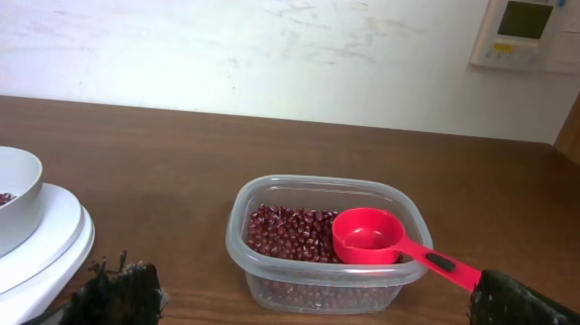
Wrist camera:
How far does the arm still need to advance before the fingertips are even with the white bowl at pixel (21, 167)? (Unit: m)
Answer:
0.178m.
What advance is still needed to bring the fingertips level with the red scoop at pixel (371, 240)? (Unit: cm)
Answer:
16.2cm.
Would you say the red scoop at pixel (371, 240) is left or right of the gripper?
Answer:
Right.
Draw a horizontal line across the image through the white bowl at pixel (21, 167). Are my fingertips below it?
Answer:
Yes.
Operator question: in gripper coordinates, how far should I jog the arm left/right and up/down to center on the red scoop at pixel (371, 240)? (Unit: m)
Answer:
Right by 0.043m, then down by 0.110m.
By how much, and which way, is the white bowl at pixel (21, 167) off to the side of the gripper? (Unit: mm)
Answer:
Left by 257mm.
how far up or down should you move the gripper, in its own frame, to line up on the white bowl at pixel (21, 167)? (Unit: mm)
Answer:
Down by 47mm.
